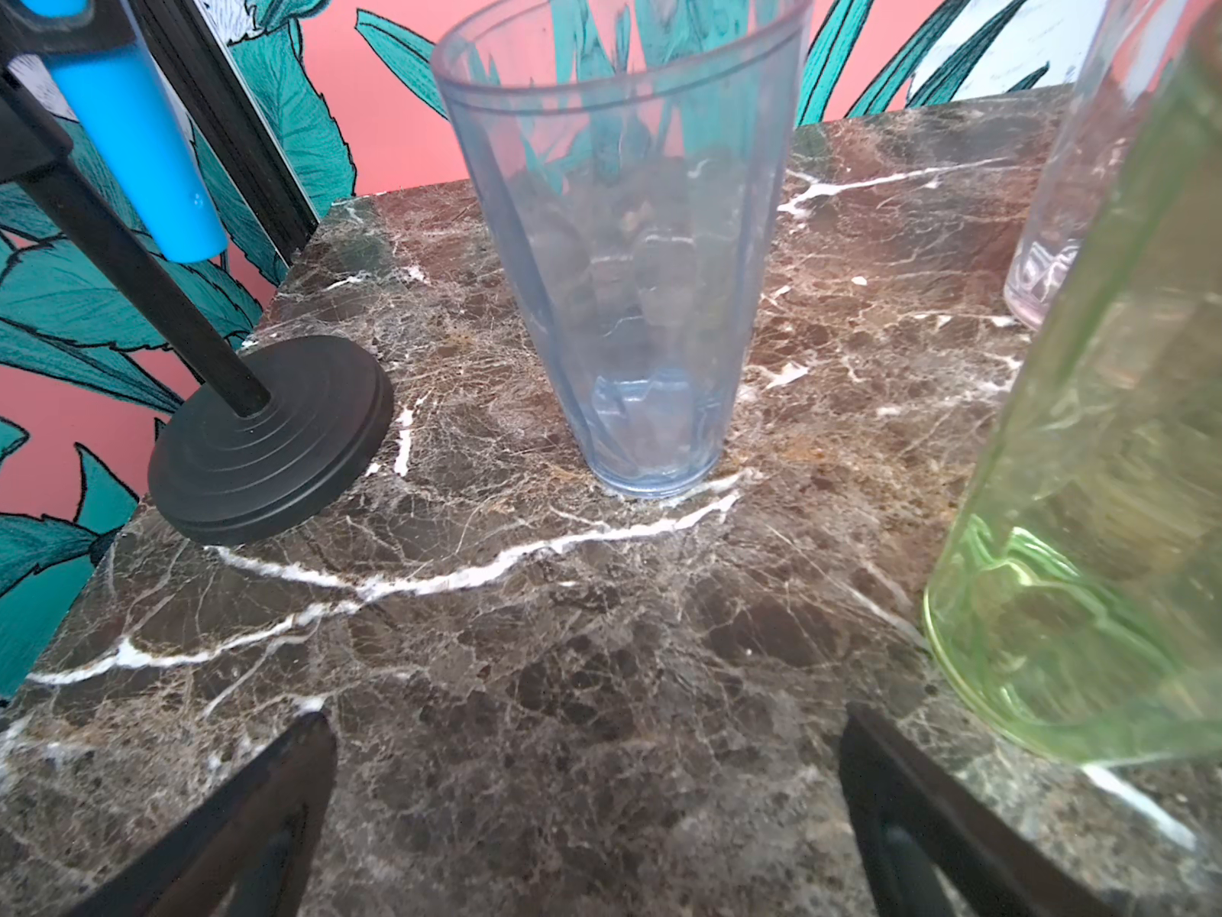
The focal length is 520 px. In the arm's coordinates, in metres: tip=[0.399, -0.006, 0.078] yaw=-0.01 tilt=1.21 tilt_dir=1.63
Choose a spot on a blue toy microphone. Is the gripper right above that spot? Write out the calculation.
Blue toy microphone: at (111, 87)
Spot straight below the gripper: (624, 803)
Error right in the picture: about -0.124 m
Error up in the picture: about 0.145 m
Picture right, in the arm's axes = (cos(yaw), sin(yaw)) = (cos(-0.01), sin(-0.01)) = (1.000, -0.010)
Picture up, in the arm's axes = (-sin(yaw), cos(yaw)) = (0.010, 1.000)
Move = error right * picture right + error up * picture up = -0.124 * (1.000, -0.010) + 0.145 * (0.010, 1.000) = (-0.123, 0.146) m
New position = tip + move = (0.399, -0.006) + (-0.123, 0.146) = (0.276, 0.140) m
Length of the move = sqrt((-0.123)^2 + 0.146^2) = 0.191 m
Lined up (within 0.02 m)? 0.191 >= 0.02, so no
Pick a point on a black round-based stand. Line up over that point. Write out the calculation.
Black round-based stand: at (244, 475)
Spot straight below the gripper: (624, 803)
Error right in the picture: about -0.155 m
Error up in the picture: about 0.111 m
Picture right, in the arm's axes = (cos(yaw), sin(yaw)) = (cos(-0.01), sin(-0.01)) = (1.000, -0.010)
Picture up, in the arm's axes = (-sin(yaw), cos(yaw)) = (0.010, 1.000)
Move = error right * picture right + error up * picture up = -0.155 * (1.000, -0.010) + 0.111 * (0.010, 1.000) = (-0.154, 0.113) m
New position = tip + move = (0.399, -0.006) + (-0.154, 0.113) = (0.245, 0.107) m
Length of the move = sqrt((-0.154)^2 + 0.113^2) = 0.191 m
Already lined up (within 0.02 m)? 0.191 >= 0.02, so no
